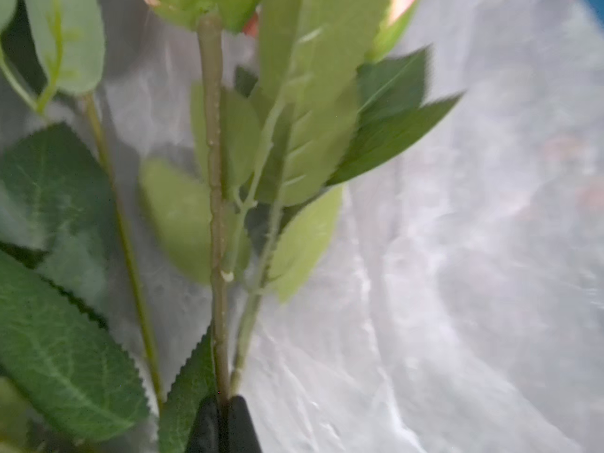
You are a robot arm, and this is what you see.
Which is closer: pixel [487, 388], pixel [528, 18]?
pixel [487, 388]
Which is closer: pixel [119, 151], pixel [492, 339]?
pixel [119, 151]
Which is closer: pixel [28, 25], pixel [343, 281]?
pixel [28, 25]
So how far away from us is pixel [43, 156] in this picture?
roughly 0.077 meters
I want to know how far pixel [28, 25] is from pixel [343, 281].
roughly 0.148 meters
